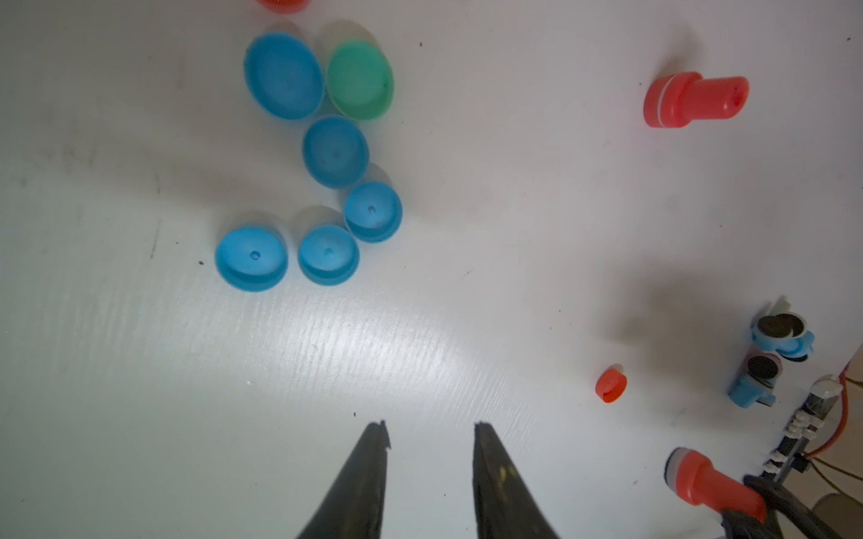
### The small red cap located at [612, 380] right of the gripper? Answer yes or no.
yes

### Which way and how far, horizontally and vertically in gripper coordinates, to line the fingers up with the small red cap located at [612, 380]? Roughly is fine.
15 centimeters to the right / 10 centimeters down

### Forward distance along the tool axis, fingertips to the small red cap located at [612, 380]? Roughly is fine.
12 centimeters

